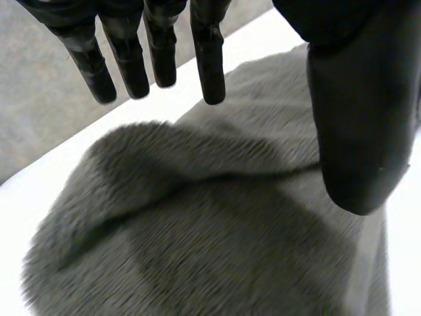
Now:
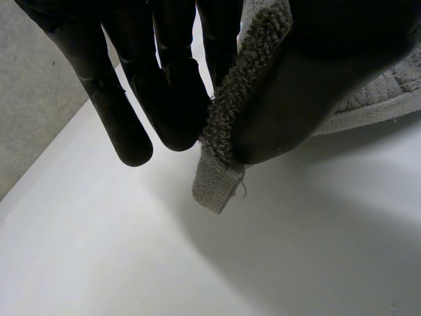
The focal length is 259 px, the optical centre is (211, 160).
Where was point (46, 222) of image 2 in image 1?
[44, 212]
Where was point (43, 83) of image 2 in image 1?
[83, 84]
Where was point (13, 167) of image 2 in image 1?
[33, 149]
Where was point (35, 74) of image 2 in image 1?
[79, 75]
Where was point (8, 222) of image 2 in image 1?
[12, 199]
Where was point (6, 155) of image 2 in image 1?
[31, 137]
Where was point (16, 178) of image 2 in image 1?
[33, 159]
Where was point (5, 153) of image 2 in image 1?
[31, 135]
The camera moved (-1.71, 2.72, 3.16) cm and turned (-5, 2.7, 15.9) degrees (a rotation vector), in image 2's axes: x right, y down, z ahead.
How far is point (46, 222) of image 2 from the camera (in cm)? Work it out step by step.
Same point in image 1: (44, 212)
Lens distortion: small
Without the rotation = (44, 212) rotated by (5, -2.7, -15.9) degrees = (48, 236)
Disparity in y = 236 − 222 = 14 px
Pixels from centre = 236 − 160 = 76 px
Depth = (focal length × move down − pixels from centre × move ahead) / disparity = (259 × 2.72 − 76 × 3.16) / 14 = (704.48 − 240.16) / 14 = 464.32 / 14 = 33.2 cm
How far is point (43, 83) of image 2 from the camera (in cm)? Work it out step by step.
Same point in image 1: (83, 84)
Lens distortion: small
Without the rotation = (83, 84) rotated by (5, -2.7, -15.9) degrees = (44, 99)
Disparity in y = 99 − 83 = 16 px
Pixels from centre = 99 − 160 = -61 px
Depth = (focal length × move down − pixels from centre × move ahead) / disparity = (259 × 2.72 − (-61) × 3.16) / 16 = (704.48 − (-192.76)) / 16 = 897.24 / 16 = 56.1 cm
